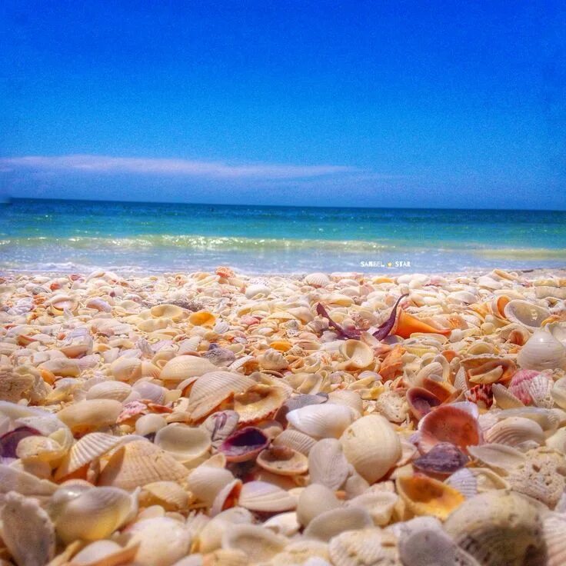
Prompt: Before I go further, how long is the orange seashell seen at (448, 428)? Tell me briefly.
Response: close to 2.7 centimetres

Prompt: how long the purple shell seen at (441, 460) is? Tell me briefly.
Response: 2.2 centimetres.

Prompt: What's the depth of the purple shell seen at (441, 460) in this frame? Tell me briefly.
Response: Around 31.7 centimetres.

